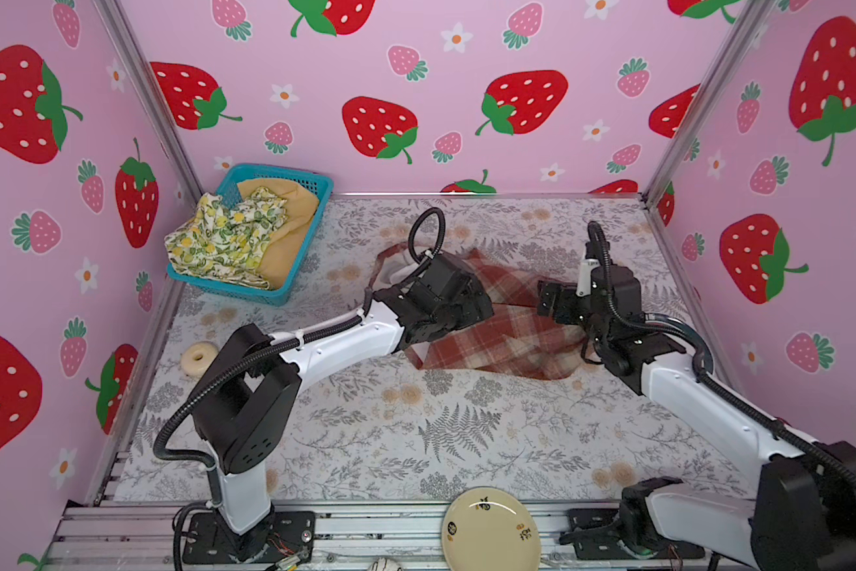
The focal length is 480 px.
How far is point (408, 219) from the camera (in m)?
1.199
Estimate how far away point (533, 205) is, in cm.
122.8
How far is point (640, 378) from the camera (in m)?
0.610
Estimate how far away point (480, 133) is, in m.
1.136
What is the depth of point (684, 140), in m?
1.117
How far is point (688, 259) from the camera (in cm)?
114.0
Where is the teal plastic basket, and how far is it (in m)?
(279, 294), 0.941 m
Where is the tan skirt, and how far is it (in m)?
(281, 259), 1.095 m
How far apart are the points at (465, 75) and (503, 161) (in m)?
0.266
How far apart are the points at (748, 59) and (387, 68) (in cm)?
72.7
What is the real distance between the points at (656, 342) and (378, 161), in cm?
76.2
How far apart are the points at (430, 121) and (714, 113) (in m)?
0.627
